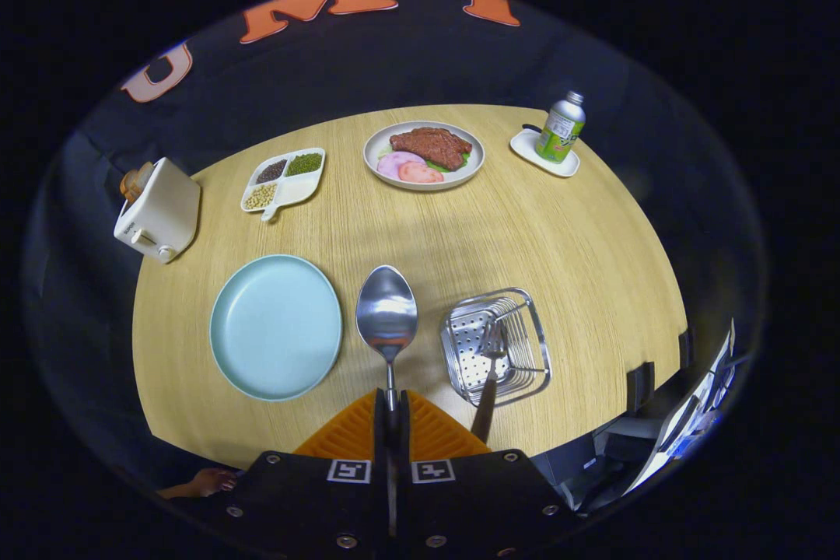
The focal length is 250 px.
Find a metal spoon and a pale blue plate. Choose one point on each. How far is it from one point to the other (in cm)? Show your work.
Metal spoon: at (384, 308), depth ≈ 14.9 cm
Pale blue plate: at (278, 312), depth ≈ 31.4 cm
Offset in the image plane ≈ 14.9 cm
Depth offset = 31.4 - 14.9 = 16.5 cm
Total distance = sqrt(offset in the image plane^2 + depth offset^2) = sqrt(14.9^2 + 16.5^2) = 22.2 cm
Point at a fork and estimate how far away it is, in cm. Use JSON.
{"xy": [491, 347], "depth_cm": 27.2}
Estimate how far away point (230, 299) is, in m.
0.314
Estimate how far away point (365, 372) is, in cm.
28.5
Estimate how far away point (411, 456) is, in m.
0.073
